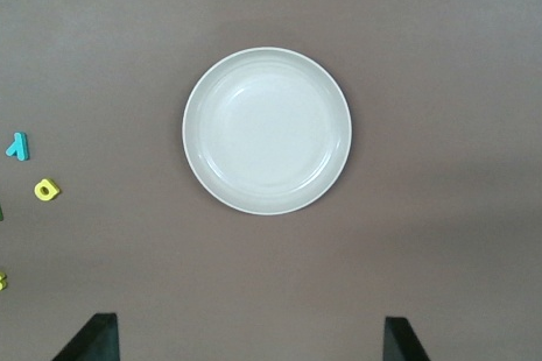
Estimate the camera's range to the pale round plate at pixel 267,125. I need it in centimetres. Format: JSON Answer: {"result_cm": 55.1}
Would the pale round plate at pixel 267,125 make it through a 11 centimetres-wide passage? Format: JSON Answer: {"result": false}
